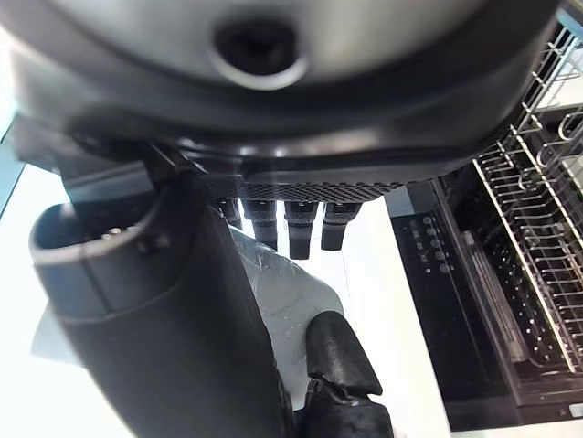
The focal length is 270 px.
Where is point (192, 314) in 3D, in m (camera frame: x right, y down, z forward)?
(-0.022, 0.021, 0.061)

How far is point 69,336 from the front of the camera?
0.195 ft

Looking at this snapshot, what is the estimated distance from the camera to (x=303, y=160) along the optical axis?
64 mm

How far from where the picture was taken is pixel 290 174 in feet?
0.226

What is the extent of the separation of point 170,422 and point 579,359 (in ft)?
1.904

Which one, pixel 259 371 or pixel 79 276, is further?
pixel 259 371

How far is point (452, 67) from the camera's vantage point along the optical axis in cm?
4.8

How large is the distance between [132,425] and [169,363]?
0.90 inches

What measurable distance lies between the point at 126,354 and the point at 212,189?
0.042 metres

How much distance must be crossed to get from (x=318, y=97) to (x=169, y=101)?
27 millimetres

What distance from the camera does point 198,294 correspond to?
0.062 metres

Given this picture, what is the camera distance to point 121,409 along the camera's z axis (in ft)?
0.214

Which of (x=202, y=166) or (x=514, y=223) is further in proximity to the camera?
(x=514, y=223)

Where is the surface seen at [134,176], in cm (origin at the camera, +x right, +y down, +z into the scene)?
(-3.1, -0.8, 5.4)

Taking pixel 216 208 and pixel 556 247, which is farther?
pixel 556 247

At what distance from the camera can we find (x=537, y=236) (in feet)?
1.638

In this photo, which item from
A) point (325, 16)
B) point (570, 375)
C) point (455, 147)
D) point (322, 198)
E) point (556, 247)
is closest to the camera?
point (325, 16)

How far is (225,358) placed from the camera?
0.228 ft

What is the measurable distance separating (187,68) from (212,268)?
4.1cm

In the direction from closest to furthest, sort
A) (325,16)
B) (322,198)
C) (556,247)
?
(325,16), (322,198), (556,247)

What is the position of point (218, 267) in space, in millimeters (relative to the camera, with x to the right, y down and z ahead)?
(-18, 12, 66)

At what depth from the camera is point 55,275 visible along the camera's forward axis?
0.174 ft

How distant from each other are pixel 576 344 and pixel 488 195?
0.275 m
